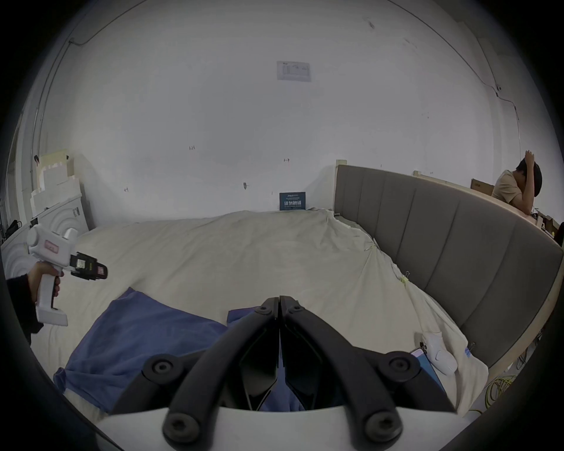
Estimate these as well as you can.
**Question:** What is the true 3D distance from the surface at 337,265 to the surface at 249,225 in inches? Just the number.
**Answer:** 19.8

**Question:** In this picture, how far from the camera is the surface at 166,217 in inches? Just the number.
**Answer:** 40.6

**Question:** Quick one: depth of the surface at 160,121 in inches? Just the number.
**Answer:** 30.8

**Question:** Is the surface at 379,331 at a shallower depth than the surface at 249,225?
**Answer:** Yes.

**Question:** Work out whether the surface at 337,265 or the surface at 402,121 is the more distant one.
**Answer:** surface at 402,121

